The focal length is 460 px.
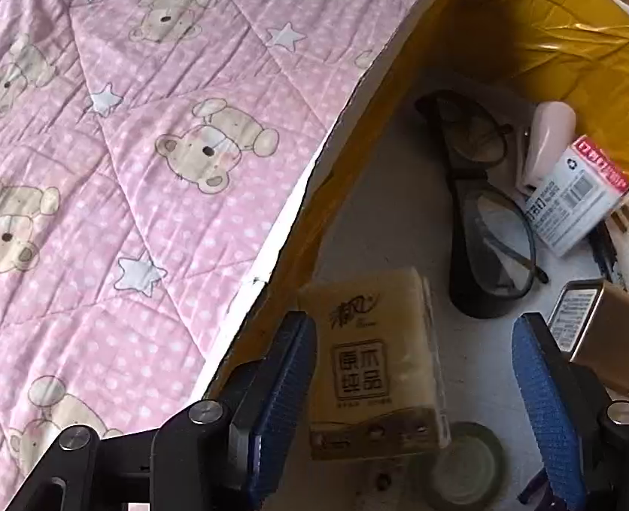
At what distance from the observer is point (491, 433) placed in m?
0.209

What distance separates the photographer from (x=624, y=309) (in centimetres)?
18.3

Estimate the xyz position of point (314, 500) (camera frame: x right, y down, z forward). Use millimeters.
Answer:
(-5, 113, 194)

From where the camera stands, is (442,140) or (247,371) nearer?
(247,371)

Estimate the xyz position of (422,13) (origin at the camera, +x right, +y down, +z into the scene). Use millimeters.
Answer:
(41, -97, 166)

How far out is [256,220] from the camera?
24.5cm

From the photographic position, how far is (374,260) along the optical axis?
0.788 feet

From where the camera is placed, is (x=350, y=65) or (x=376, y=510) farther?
(x=350, y=65)

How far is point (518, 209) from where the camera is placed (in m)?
0.243

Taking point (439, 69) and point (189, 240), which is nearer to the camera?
point (189, 240)

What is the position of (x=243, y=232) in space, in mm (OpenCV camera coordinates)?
(-37, -12, 242)

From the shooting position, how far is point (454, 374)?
0.221 meters

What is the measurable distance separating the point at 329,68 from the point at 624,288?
0.238 meters

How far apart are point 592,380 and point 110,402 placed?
0.202 m

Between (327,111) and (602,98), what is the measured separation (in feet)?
0.578

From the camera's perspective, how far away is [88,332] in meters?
0.213

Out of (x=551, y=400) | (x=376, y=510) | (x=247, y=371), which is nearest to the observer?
(x=551, y=400)

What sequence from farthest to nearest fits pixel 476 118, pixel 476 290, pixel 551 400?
1. pixel 476 118
2. pixel 476 290
3. pixel 551 400

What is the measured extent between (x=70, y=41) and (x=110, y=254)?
17.1cm

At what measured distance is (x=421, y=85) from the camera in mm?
279

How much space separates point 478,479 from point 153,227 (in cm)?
20.7

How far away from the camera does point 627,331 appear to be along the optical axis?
18.2cm

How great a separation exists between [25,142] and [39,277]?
0.091 m
